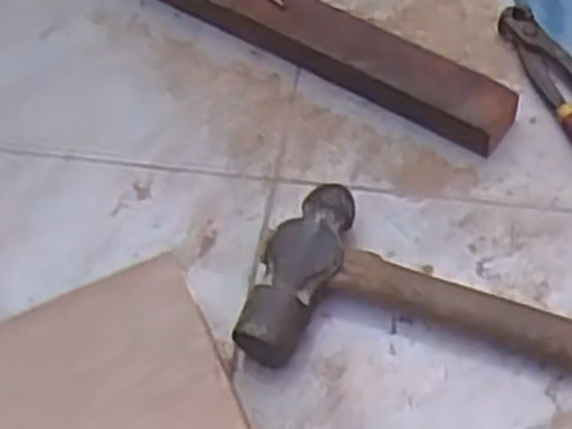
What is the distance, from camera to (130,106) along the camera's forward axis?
2.312ft

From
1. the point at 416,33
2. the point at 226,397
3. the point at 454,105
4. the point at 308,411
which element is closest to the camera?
the point at 226,397

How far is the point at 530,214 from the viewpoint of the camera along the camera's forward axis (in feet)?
2.08

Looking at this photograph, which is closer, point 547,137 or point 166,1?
point 547,137

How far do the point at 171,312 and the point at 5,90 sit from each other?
278mm

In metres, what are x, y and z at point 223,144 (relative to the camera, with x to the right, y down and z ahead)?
(-0.044, -0.050, 0.686)

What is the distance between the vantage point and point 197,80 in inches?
28.09

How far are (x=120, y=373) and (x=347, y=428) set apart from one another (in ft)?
0.46

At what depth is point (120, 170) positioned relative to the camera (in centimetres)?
67.6

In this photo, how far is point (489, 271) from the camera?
0.61m

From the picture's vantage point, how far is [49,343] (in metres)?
0.53

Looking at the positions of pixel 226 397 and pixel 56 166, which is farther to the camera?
pixel 56 166

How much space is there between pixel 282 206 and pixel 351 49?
122 millimetres

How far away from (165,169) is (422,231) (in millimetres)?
183

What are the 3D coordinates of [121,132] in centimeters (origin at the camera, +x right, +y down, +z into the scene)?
(-11.6, -5.8, 69.3)

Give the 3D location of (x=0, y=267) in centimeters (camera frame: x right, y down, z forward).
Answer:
(-18.5, 3.4, 64.8)

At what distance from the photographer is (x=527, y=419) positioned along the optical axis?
564mm

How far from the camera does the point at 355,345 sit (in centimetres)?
59.7

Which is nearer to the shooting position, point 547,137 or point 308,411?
point 308,411

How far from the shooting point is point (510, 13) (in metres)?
0.71

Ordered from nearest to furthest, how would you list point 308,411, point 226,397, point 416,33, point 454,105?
point 226,397
point 308,411
point 454,105
point 416,33

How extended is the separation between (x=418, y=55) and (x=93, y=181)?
0.24 metres

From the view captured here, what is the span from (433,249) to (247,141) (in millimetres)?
158
